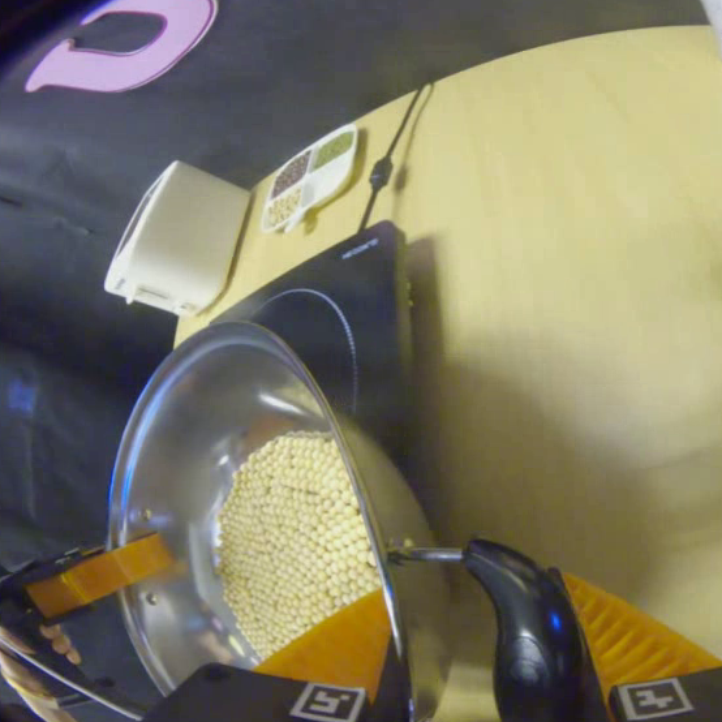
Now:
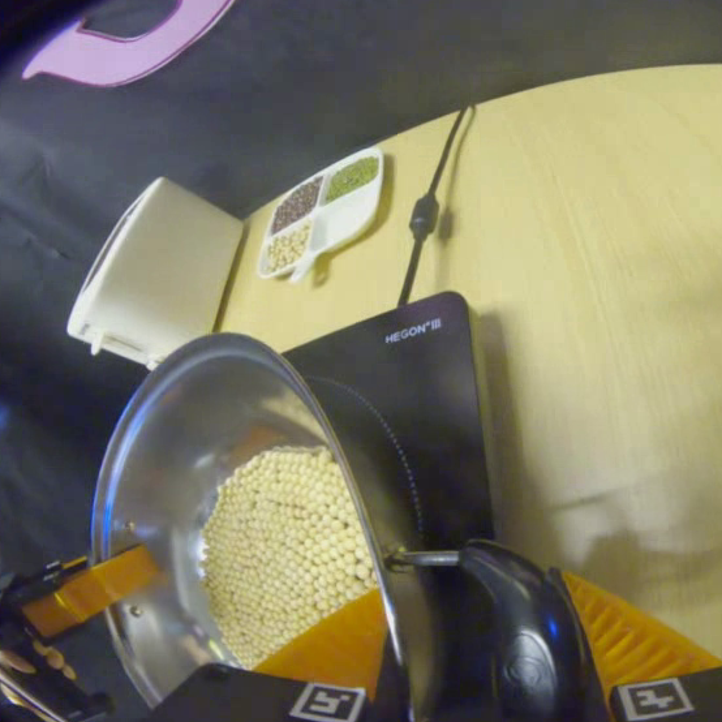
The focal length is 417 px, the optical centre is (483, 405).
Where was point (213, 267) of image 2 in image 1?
[226, 228]
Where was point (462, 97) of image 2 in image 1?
[419, 77]
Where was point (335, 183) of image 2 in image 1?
[321, 154]
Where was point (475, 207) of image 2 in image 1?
[423, 164]
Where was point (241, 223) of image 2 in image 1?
[248, 192]
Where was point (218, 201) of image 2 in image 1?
[226, 176]
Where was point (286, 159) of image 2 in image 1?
[279, 138]
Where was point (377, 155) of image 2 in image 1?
[353, 130]
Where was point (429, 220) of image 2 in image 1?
[384, 176]
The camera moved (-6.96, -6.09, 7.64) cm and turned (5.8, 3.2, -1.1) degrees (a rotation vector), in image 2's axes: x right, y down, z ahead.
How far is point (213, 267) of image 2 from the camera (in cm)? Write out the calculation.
In image 1: (226, 228)
Lens distortion: too large to triangulate
Depth ≈ 38.8 cm
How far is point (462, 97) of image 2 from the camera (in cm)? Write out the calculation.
In image 1: (419, 77)
Lens distortion: too large to triangulate
Depth ≈ 33.4 cm
